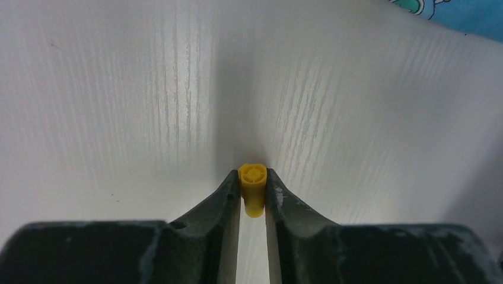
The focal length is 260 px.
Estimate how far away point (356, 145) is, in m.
0.146
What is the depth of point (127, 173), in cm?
14.5
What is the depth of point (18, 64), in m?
0.117
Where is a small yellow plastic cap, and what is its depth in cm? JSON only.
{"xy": [252, 171], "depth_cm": 12.6}
